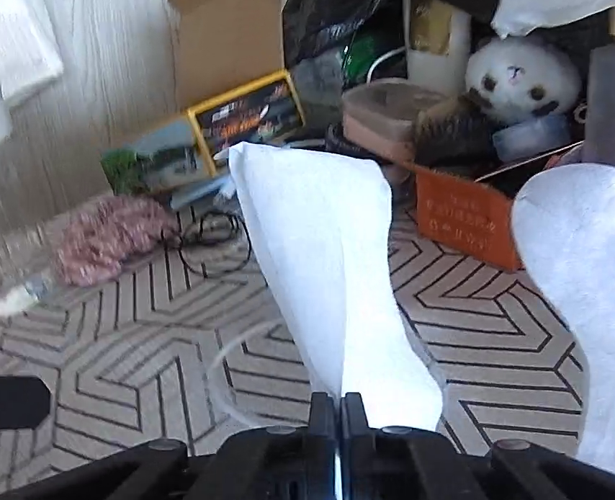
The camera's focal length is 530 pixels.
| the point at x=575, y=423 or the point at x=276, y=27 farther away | point at x=276, y=27 |
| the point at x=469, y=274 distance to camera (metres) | 0.336 |
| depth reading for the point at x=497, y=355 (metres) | 0.272 |
